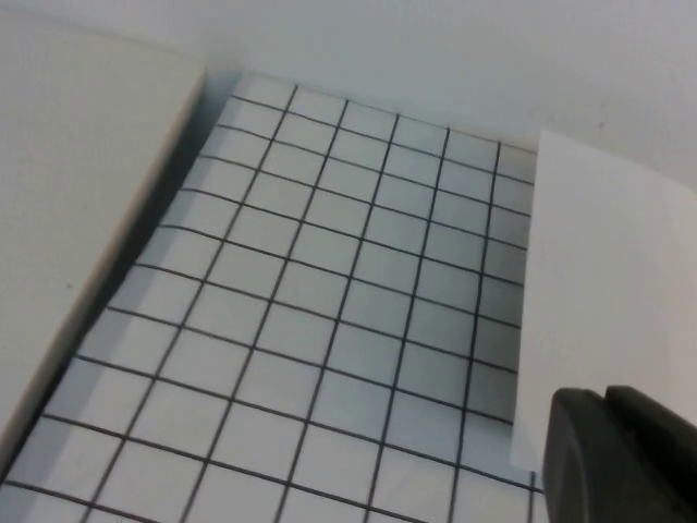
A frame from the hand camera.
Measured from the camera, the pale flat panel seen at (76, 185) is 0.54 meters away.
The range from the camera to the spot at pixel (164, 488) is 0.39 meters.
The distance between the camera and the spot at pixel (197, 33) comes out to 0.62 meters.
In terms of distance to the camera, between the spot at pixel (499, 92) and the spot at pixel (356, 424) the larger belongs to the spot at pixel (499, 92).
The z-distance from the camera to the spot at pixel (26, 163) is 0.54 meters.
